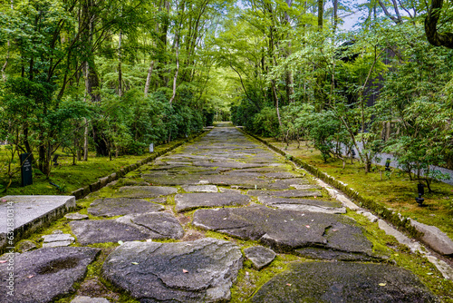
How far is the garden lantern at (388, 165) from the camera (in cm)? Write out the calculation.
Opposite edges: (388, 157), (387, 170)
Real size: about 24.1 cm
Apparent size = sqrt((388 - 387)^2 + (170 - 157)^2) = 13 px
Focal length: about 270 px
Distance = focal length * real size / apparent size = 270 * 24.1 / 13 = 500.5 cm
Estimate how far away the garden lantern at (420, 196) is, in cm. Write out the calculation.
Opposite edges: (420, 182), (420, 206)
Real size: about 28.8 cm
Apparent size = 206 - 182 = 24 px
Distance = focal length * real size / apparent size = 270 * 28.8 / 24 = 324.0 cm
